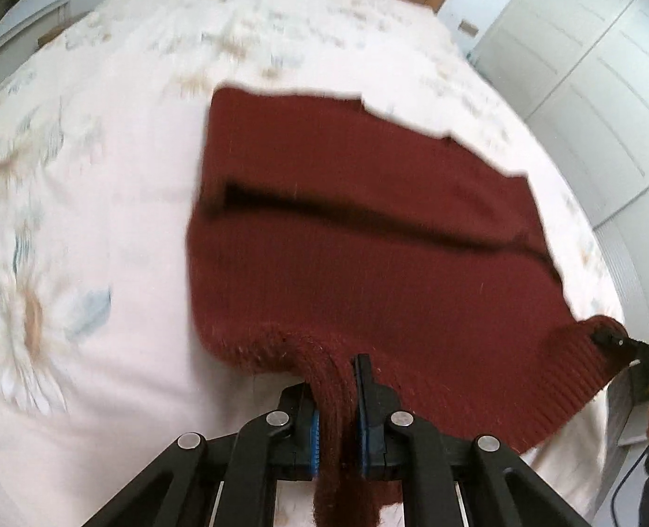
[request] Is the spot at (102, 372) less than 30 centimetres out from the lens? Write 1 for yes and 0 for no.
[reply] 1
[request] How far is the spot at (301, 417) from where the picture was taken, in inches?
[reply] 3 inches
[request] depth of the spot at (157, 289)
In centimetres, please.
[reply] 20 centimetres
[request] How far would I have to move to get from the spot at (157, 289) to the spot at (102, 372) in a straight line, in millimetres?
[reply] 82 millimetres
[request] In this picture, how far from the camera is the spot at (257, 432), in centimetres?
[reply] 6 centimetres
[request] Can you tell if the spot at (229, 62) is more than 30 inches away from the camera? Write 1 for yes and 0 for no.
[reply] 0
